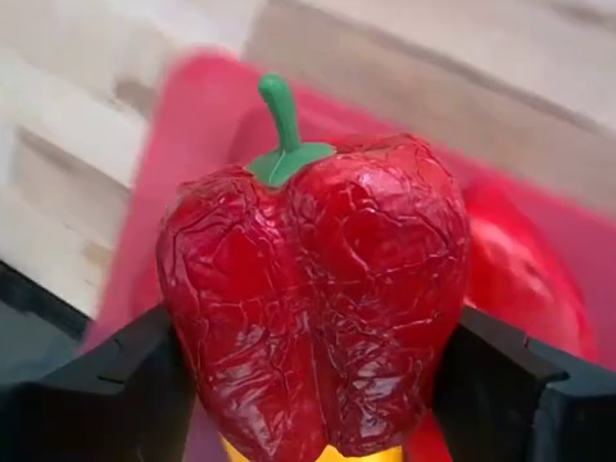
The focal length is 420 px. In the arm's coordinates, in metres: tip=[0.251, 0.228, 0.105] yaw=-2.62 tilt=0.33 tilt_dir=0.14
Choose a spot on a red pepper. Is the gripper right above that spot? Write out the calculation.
Red pepper: pixel (313, 295)
Going straight down, the gripper lands at: (315, 303)
Error right in the picture ~ 0.006 m
Error up in the picture ~ 0.014 m
Picture right, in the arm's axes = (cos(yaw), sin(yaw)) = (cos(-2.62), sin(-2.62)) = (-0.867, -0.498)
Picture up, in the arm's axes = (-sin(yaw), cos(yaw)) = (0.498, -0.867)
Move = error right * picture right + error up * picture up = 0.006 * (-0.867, -0.498) + 0.014 * (0.498, -0.867) = (0.002, -0.015) m
Target = tip + move = (0.251, 0.228) + (0.002, -0.015) = (0.253, 0.213) m
Length of the move = sqrt(0.002**2 + (-0.015)**2) = 0.015 m
Lined up (within 0.02 m)? 0.015 < 0.02, so yes
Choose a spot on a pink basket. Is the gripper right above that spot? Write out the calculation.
Pink basket: pixel (576, 258)
Going straight down, the gripper lands at: (315, 303)
Error right in the picture ~ 0.097 m
Error up in the picture ~ -0.012 m (as if seen from straight overhead; perspective puts the point's pixel above the landing spot)
Picture right, in the arm's axes = (cos(yaw), sin(yaw)) = (cos(-2.62), sin(-2.62)) = (-0.867, -0.498)
Picture up, in the arm's axes = (-sin(yaw), cos(yaw)) = (0.498, -0.867)
Move = error right * picture right + error up * picture up = 0.097 * (-0.867, -0.498) + (-0.012) * (0.498, -0.867) = (-0.090, -0.038) m
Target = tip + move = (0.251, 0.228) + (-0.090, -0.038) = (0.161, 0.190) m
Length of the move = sqrt((-0.090)**2 + (-0.038)**2) = 0.098 m
Lined up (within 0.02 m)? 0.098 >= 0.02, so no
